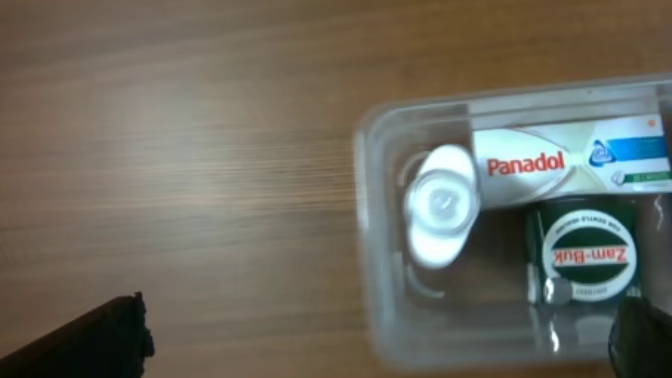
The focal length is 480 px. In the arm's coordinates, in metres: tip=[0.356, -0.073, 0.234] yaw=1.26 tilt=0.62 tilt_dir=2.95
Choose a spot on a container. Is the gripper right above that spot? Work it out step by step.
Container: pixel (455, 315)
Where the gripper would land: (411, 253)
Offset right in the picture ≈ 0.030 m
Offset up in the picture ≈ -0.042 m
Picture right, in the arm's axes = (cos(yaw), sin(yaw)) = (cos(1.26), sin(1.26)) = (0.306, 0.952)
Picture up, in the arm's axes = (-sin(yaw), cos(yaw)) = (-0.952, 0.306)
Move = offset right * picture right + offset up * picture up = 0.030 * (0.306, 0.952) + (-0.042) * (-0.952, 0.306) = (0.049, 0.016) m
Target = tip + move = (0.356, -0.073) + (0.049, 0.016) = (0.405, -0.057) m
Length of the move = sqrt(0.049^2 + 0.016^2) = 0.052 m
Lined up (within 0.02 m)? 0.052 >= 0.02, so no
